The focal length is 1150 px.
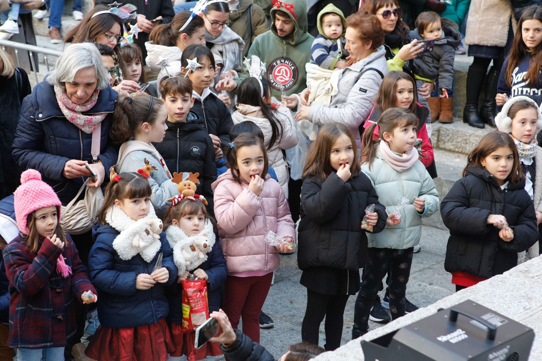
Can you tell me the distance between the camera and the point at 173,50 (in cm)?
997

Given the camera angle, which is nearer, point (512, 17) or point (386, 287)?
point (386, 287)

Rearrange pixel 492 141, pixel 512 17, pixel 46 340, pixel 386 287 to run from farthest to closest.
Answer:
pixel 512 17 → pixel 386 287 → pixel 492 141 → pixel 46 340

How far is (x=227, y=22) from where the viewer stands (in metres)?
11.4

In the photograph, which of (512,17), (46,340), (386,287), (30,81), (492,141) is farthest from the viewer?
(30,81)

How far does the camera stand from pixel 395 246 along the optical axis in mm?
7980

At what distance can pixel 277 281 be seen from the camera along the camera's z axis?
10062mm

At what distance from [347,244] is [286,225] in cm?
47

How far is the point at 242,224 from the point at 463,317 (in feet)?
11.1

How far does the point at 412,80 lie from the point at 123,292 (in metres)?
3.64

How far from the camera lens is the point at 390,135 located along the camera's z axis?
318 inches

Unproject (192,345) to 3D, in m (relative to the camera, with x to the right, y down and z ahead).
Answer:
(-0.48, 1.00, 7.00)

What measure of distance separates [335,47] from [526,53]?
180 centimetres

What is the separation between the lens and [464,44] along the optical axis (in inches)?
723

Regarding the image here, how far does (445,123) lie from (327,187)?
789cm

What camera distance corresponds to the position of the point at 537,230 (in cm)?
793

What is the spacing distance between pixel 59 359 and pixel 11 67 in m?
2.31

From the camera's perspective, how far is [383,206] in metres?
7.55

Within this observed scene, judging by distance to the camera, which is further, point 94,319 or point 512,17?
point 512,17

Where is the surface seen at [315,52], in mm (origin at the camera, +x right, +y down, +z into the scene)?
(417, -1188, 10750)

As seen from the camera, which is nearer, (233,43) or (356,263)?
(356,263)

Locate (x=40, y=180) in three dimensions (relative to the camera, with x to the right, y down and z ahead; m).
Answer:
(-1.25, 0.00, 6.27)

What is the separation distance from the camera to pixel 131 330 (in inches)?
259
